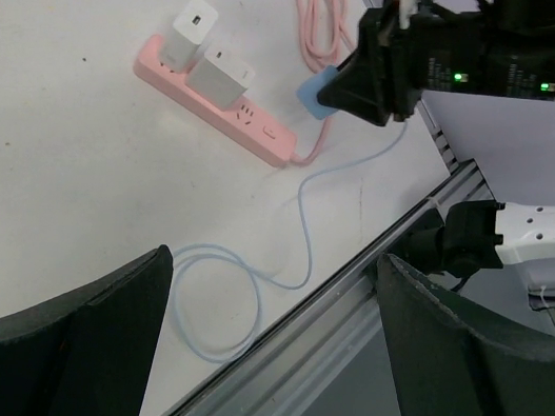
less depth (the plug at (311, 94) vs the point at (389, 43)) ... The point at (389, 43).
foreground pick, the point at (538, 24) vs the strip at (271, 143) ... The point at (538, 24).
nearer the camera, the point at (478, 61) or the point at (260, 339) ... The point at (478, 61).
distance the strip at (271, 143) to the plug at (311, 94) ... 9.8 cm.
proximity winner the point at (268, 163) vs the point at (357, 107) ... The point at (357, 107).
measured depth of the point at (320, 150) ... 57.4 cm.
